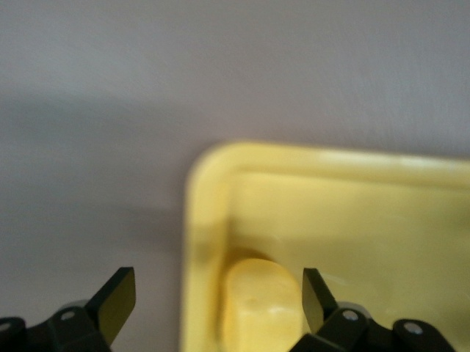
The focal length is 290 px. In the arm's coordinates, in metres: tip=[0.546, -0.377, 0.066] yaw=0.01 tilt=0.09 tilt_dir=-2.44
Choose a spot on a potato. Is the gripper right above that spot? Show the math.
Potato: pixel (258, 302)
Where the gripper would land: (231, 239)
Offset right in the picture ≈ 0.023 m
Offset up in the picture ≈ -0.035 m
Picture right, in the arm's axes = (cos(yaw), sin(yaw)) = (cos(0.01), sin(0.01)) = (1.000, 0.010)
Picture up, in the arm's axes = (-sin(yaw), cos(yaw)) = (-0.010, 1.000)
Move = offset right * picture right + offset up * picture up = 0.023 * (1.000, 0.010) + (-0.035) * (-0.010, 1.000) = (0.023, -0.035) m
Target = tip + move = (0.546, -0.377) + (0.023, -0.035) = (0.569, -0.412) m
Length of the move = sqrt(0.023^2 + (-0.035)^2) = 0.042 m
Lined up (within 0.02 m)? 0.042 >= 0.02, so no
